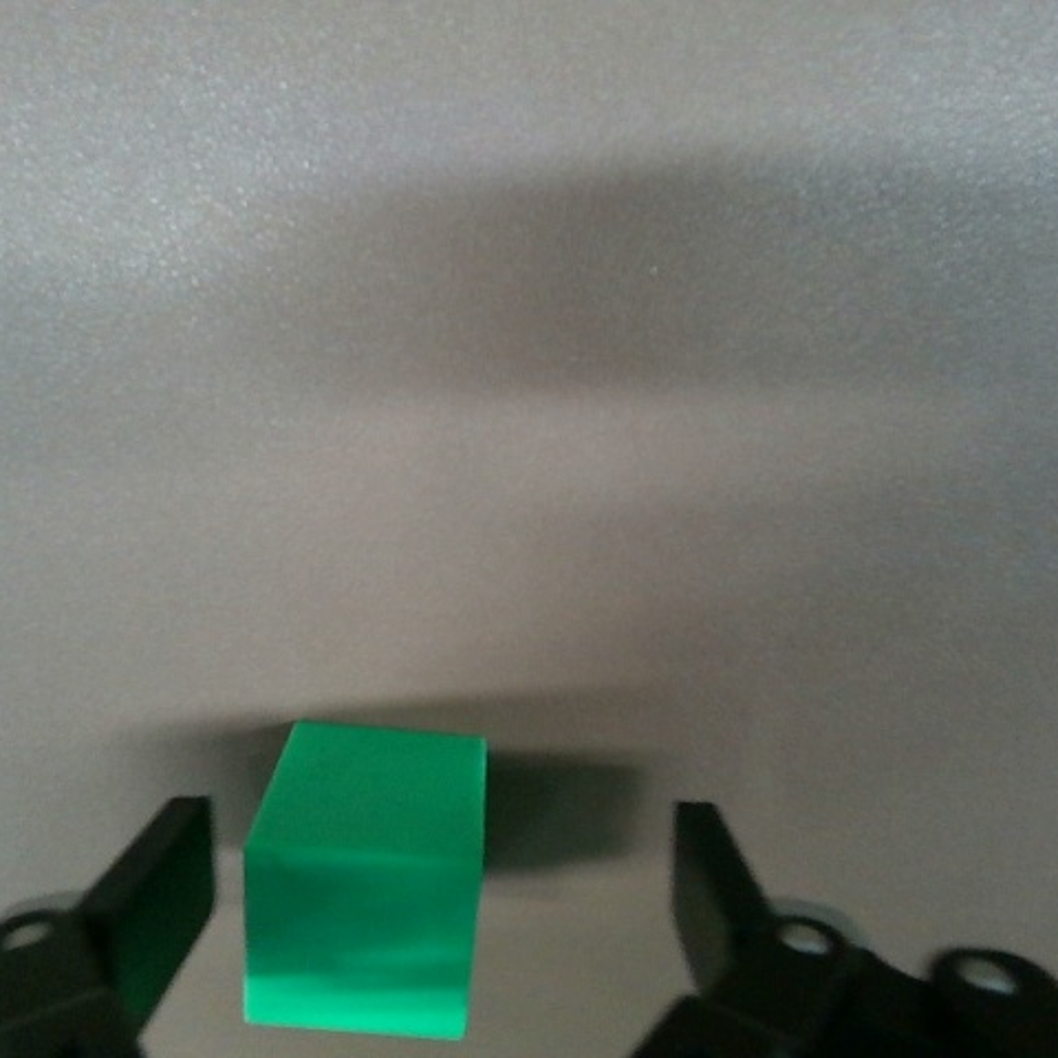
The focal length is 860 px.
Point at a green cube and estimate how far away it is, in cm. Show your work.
Position in the image: (366, 832)
Edge pixels: (246, 870), (479, 888)
Apparent size = sqrt((479 - 246)^2 + (888 - 870)^2) = 234 px
Physical size: about 3.4 cm
Depth = focal length * physical size / apparent size = 860 * 3.4 / 234 = 12.5 cm
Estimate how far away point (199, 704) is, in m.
0.156
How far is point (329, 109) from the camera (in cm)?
12.5
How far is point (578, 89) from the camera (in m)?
0.124
